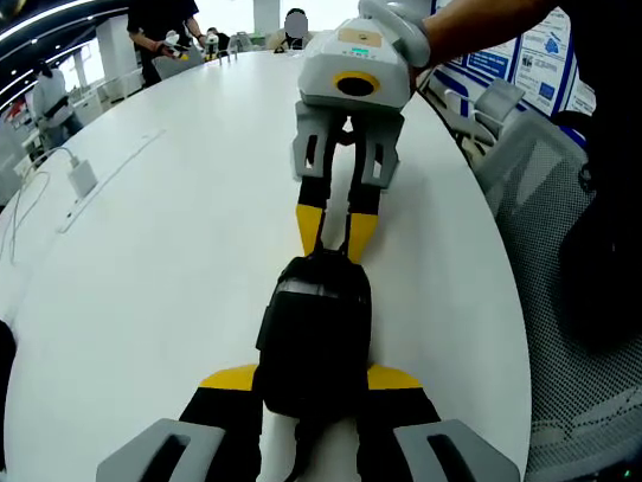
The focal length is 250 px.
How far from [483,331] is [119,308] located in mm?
333

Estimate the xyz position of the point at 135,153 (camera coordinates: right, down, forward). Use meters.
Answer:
(-0.352, -0.173, 0.362)

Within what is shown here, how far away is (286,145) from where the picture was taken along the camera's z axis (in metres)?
0.36

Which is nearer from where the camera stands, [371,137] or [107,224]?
[371,137]

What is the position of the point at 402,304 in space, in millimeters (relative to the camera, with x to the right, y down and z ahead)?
(67, 52, 195)

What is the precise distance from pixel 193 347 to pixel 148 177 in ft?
0.92

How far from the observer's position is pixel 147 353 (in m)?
0.15

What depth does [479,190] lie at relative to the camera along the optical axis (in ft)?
1.05

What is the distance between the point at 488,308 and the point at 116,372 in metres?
0.34

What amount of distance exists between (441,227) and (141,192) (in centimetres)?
38.6

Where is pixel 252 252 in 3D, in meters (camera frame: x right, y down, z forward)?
(-0.062, 0.010, 0.221)

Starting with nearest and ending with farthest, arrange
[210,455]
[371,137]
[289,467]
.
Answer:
[210,455]
[289,467]
[371,137]

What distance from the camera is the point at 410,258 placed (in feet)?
0.74

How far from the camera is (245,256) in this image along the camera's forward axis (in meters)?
0.22

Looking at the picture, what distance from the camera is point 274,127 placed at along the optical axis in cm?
40.5

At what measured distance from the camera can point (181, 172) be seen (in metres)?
0.31

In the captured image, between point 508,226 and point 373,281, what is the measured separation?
0.787 feet

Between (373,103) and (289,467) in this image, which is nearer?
(289,467)

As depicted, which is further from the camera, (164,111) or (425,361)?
(164,111)

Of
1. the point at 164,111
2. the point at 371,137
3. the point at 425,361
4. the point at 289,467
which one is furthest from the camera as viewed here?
the point at 164,111

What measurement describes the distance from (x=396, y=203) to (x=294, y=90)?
19.71 inches

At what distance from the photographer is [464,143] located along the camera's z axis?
6.551 ft

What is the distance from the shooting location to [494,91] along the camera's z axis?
151.8 cm
